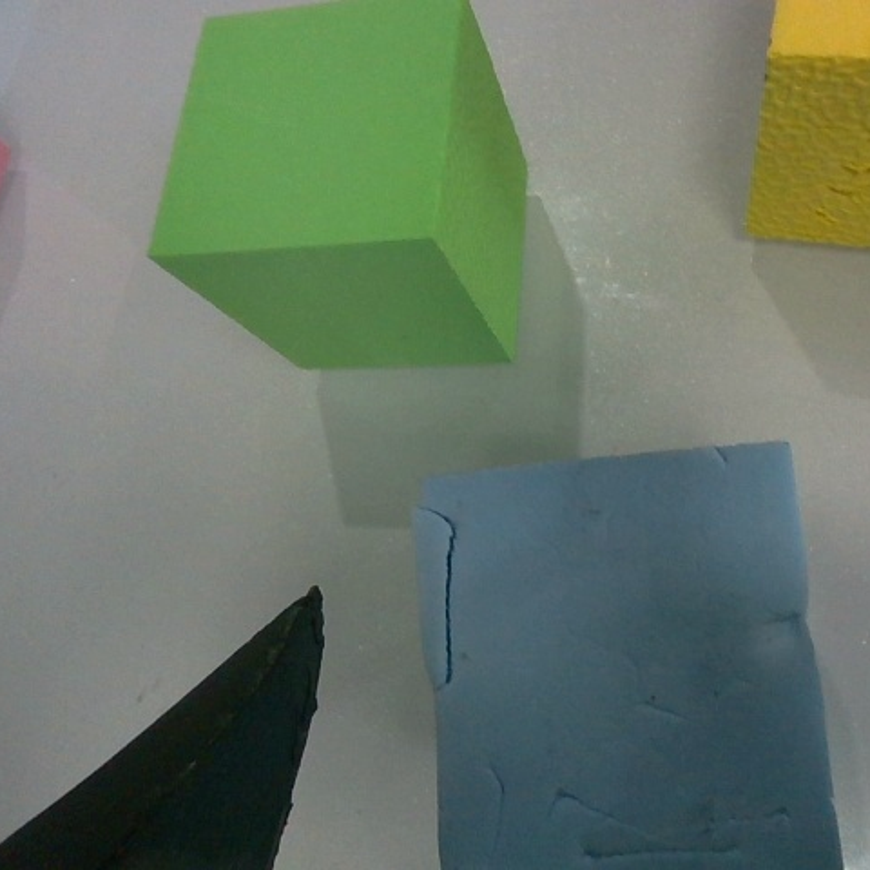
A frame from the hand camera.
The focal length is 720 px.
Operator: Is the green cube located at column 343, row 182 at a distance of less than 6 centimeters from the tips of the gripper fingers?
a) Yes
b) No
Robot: b
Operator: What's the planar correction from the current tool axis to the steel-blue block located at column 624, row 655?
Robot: 0.5 centimeters right / 1.0 centimeters down
